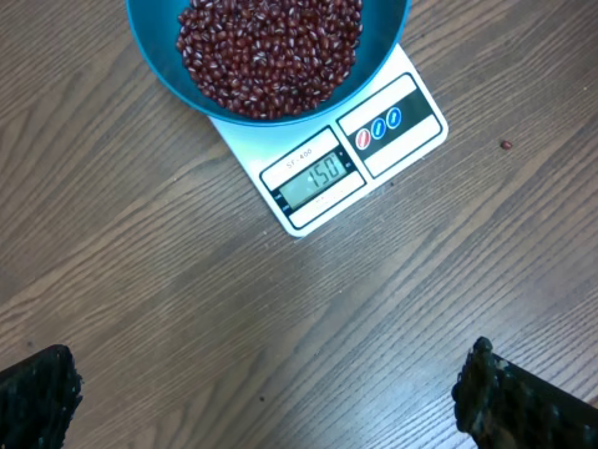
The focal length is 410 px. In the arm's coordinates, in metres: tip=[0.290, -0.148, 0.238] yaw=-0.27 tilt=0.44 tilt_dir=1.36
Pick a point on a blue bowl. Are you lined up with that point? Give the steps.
Blue bowl: at (147, 26)
Going straight down, the gripper lands at: (282, 261)
Offset right in the image: about -0.085 m
Offset up in the image: about 0.156 m
Image right, in the arm's axes = (cos(yaw), sin(yaw)) = (cos(-0.27), sin(-0.27)) = (0.964, -0.267)
Image up, in the arm's axes = (-sin(yaw), cos(yaw)) = (0.267, 0.964)
Move = offset right * image right + offset up * image up = -0.085 * (0.964, -0.267) + 0.156 * (0.267, 0.964) = (-0.040, 0.173) m
New position = tip + move = (0.290, -0.148) + (-0.040, 0.173) = (0.250, 0.025) m
Distance to move = sqrt((-0.040)^2 + 0.173^2) = 0.178 m
Lined up (within 0.02 m)? 0.178 >= 0.02, so no
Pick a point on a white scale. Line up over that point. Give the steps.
White scale: at (317, 162)
Going straight down, the gripper lands at: (282, 261)
Offset right in the image: about 0.026 m
Offset up in the image: about 0.081 m
Image right, in the arm's axes = (cos(yaw), sin(yaw)) = (cos(-0.27), sin(-0.27)) = (0.964, -0.267)
Image up, in the arm's axes = (-sin(yaw), cos(yaw)) = (0.267, 0.964)
Move = offset right * image right + offset up * image up = 0.026 * (0.964, -0.267) + 0.081 * (0.267, 0.964) = (0.047, 0.071) m
New position = tip + move = (0.290, -0.148) + (0.047, 0.071) = (0.337, -0.077) m
Distance to move = sqrt(0.047^2 + 0.071^2) = 0.085 m
Lined up before the move (within 0.02 m)? 0.085 >= 0.02, so no
